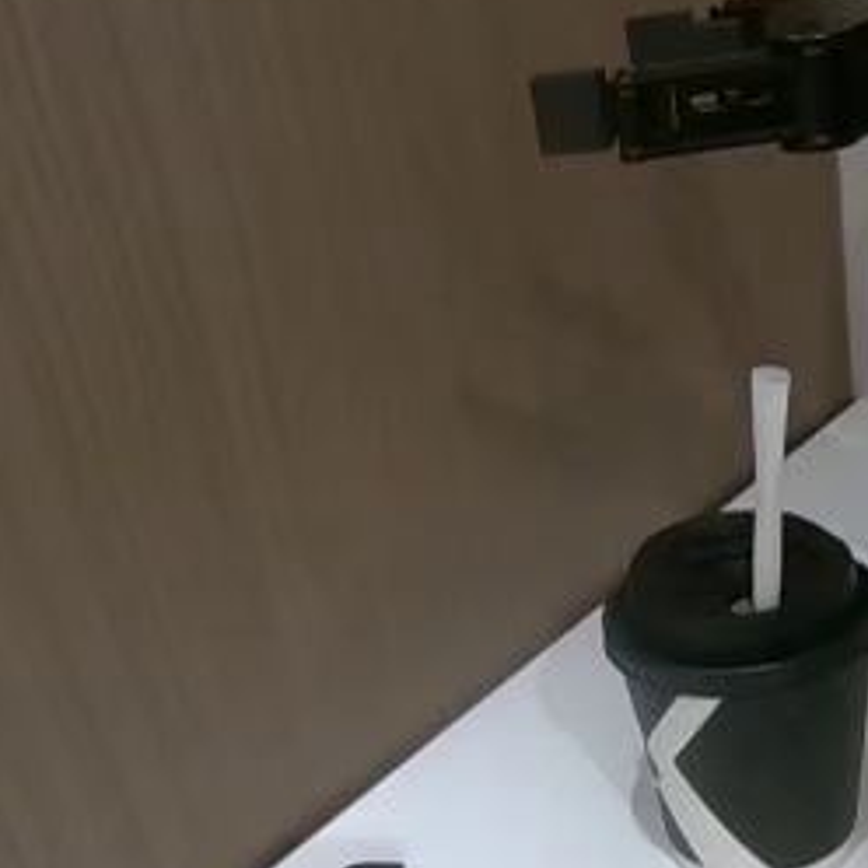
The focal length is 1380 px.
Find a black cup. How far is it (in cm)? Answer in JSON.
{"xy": [754, 698], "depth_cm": 40.7}
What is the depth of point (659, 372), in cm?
67.7
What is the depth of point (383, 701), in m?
0.550
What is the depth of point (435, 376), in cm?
54.1
